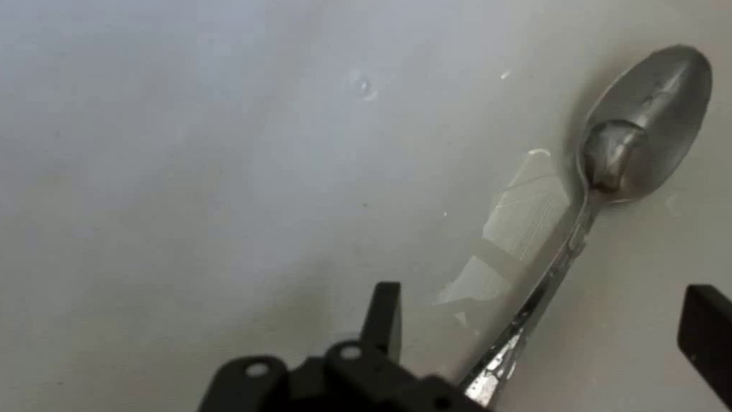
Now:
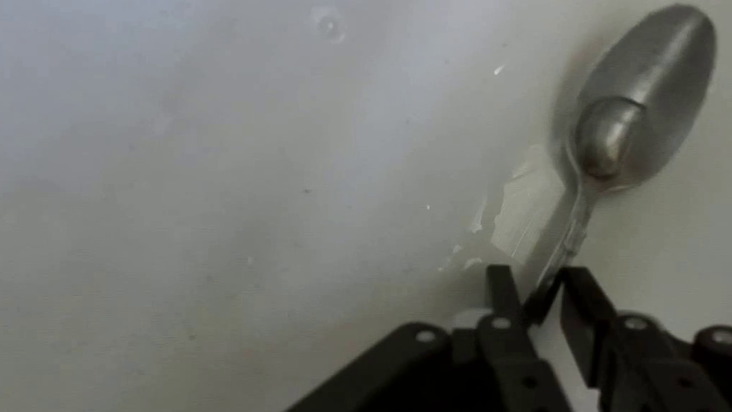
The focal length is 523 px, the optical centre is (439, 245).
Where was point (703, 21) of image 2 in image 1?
[699, 60]
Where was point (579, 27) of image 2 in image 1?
[592, 56]
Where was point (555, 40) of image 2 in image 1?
[570, 67]
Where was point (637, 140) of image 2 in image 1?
[638, 159]
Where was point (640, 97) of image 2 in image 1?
[642, 122]
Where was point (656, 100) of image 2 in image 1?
[656, 125]
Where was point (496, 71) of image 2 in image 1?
[517, 93]
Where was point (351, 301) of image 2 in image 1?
hidden
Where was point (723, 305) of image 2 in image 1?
hidden
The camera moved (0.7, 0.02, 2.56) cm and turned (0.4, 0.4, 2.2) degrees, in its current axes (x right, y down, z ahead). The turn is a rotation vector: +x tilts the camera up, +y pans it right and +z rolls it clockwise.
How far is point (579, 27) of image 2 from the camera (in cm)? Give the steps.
Same point in image 1: (592, 56)
Lens distortion: small
With the camera's turn undone = (592, 56) rotated by (-0.4, -0.4, -2.2) degrees = (580, 55)
Parallax in y = 55 - 27 = 28 px
Pixels from centre = 55 - 245 = -190 px
Depth = (focal length × move down - pixels from centre × move ahead) / parallax = (523 × 0.02 - (-190) × 2.56) / 28 = (10.46 - (-486.4)) / 28 = 496.86 / 28 = 17.7 cm
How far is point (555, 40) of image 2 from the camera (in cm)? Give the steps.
Same point in image 1: (570, 67)
Lens distortion: small
With the camera's turn undone = (570, 67) rotated by (-0.4, -0.4, -2.2) degrees = (559, 67)
Parallax in y = 67 - 40 = 27 px
Pixels from centre = 67 - 245 = -178 px
Depth = (focal length × move down - pixels from centre × move ahead) / parallax = (523 × 0.02 - (-178) × 2.56) / 27 = (10.46 - (-455.68)) / 27 = 466.14 / 27 = 17.3 cm
